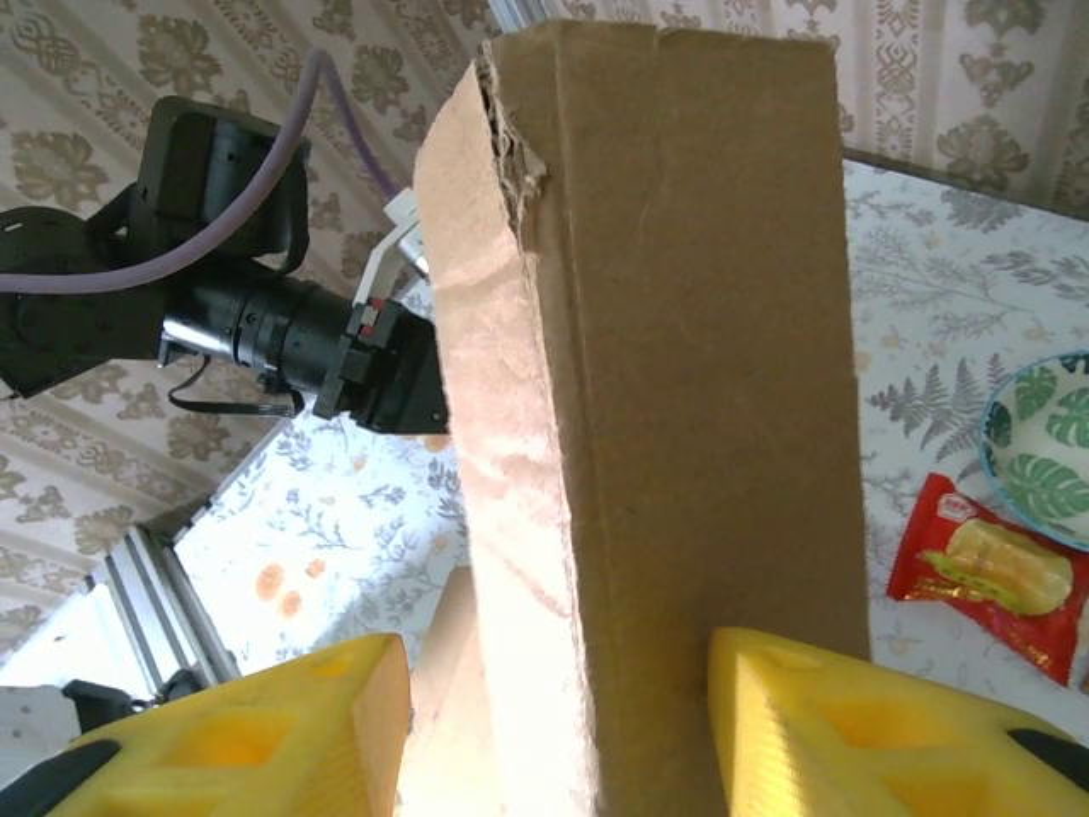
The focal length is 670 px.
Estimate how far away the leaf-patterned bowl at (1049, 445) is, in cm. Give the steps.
Actual size ≈ 9.8 cm
Edge pixels: (1033, 363), (1033, 530)
Apparent size = 530 - 363 = 167 px
Depth = focal length * actual size / apparent size = 670 * 9.8 / 167 = 39.3 cm
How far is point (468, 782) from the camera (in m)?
0.333
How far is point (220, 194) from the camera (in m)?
0.316
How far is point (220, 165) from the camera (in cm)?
31.2
